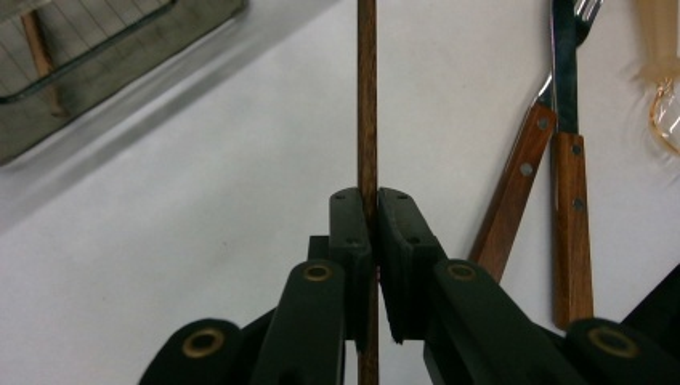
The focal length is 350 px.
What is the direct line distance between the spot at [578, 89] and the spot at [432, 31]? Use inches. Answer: 3.4 in
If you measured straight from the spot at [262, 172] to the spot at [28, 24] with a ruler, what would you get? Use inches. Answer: 5.1 in
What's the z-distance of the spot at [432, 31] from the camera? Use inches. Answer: 7.4 in
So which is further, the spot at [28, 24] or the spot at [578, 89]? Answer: The spot at [578, 89]
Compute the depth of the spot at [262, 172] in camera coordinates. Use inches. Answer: 6.7 in
